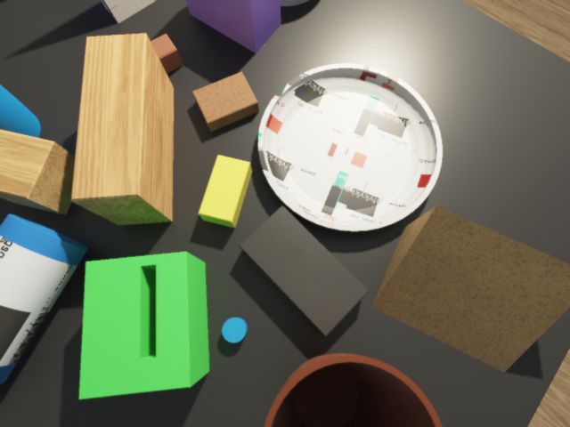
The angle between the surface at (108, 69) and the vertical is 90 degrees.
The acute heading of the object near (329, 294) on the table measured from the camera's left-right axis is 46 degrees.
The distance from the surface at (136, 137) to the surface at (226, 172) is 0.079 meters.
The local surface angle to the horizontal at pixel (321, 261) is 0 degrees.
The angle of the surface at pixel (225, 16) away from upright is 0 degrees.
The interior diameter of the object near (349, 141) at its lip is 0.160 meters.
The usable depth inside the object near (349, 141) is 0.014 meters.
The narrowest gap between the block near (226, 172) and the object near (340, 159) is 0.009 meters.
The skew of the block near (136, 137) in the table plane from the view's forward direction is 4 degrees.
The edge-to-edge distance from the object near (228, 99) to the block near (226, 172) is 0.037 meters.
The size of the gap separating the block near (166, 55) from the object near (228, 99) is 0.045 meters.
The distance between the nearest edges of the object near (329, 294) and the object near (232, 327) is 0.039 meters.
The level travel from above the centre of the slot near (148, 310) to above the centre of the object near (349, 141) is 0.214 meters.
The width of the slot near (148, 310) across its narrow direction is 0.011 meters.
